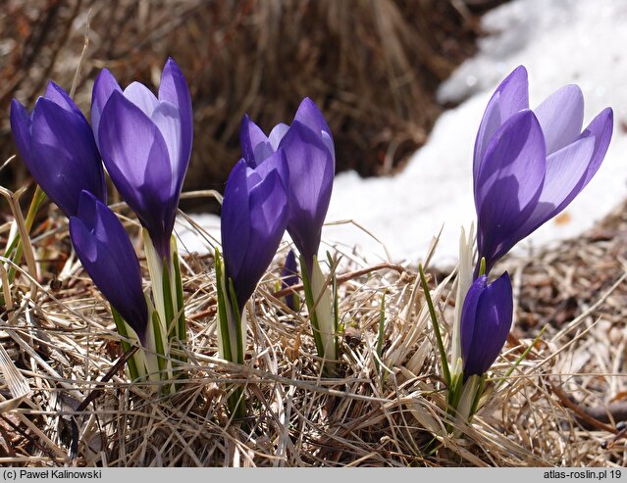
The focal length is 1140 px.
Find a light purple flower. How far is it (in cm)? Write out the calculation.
Pixel: (532, 162)
Endpoints: (487, 271), (569, 85)
Apparent size = sqrt((569 - 487)**2 + (271 - 85)**2) = 203 px
Actual size ~ 5.6 cm
Depth = focal length * actual size / apparent size = 1140 * 5.6 / 203 = 31.4 cm
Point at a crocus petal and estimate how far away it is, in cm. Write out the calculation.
Pixel: (138, 167)
Endpoints: (115, 92), (168, 257)
Apparent size = sqrt((168 - 115)**2 + (257 - 92)**2) = 173 px
Actual size ~ 4.5 cm
Depth = focal length * actual size / apparent size = 1140 * 4.5 / 173 = 29.7 cm
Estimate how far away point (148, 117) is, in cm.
29.8
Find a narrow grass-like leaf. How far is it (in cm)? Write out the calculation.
Pixel: (435, 326)
Endpoints: (419, 264), (449, 387)
Apparent size = sqrt((449 - 419)**2 + (387 - 264)**2) = 127 px
Actual size ~ 3.7 cm
Depth = focal length * actual size / apparent size = 1140 * 3.7 / 127 = 33.2 cm
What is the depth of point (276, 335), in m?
0.364
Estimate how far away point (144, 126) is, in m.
0.294
